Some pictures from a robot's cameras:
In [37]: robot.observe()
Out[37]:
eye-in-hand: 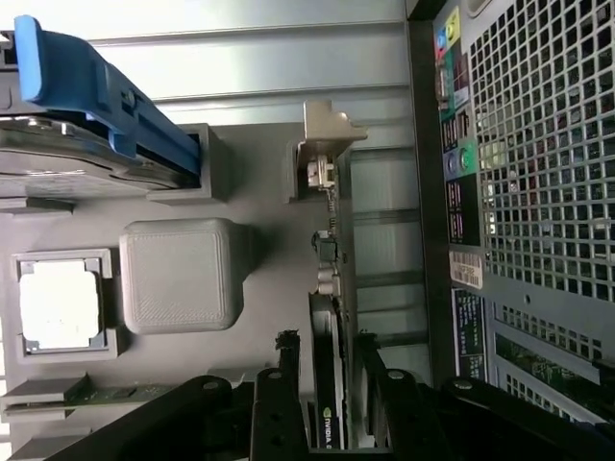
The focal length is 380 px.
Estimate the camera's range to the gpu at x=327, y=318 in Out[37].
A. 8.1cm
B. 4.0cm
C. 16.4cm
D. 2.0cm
C
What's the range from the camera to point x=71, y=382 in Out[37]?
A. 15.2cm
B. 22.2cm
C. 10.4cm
B
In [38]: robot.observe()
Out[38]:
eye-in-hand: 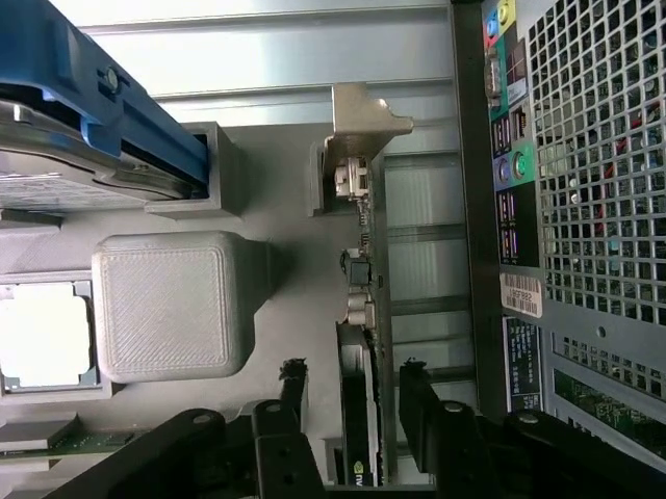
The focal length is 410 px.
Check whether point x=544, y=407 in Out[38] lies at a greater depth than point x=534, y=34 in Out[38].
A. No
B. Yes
B
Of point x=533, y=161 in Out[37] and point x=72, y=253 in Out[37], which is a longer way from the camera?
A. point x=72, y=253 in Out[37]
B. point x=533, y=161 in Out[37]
A
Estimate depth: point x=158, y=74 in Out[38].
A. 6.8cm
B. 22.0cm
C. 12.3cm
B
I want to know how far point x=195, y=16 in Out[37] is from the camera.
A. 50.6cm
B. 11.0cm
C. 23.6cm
C
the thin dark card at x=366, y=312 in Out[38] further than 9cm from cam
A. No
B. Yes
B
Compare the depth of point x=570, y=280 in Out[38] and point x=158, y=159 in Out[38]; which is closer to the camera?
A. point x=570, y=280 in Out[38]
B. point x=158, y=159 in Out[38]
B
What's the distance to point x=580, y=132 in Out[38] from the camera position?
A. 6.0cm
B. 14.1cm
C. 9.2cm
B
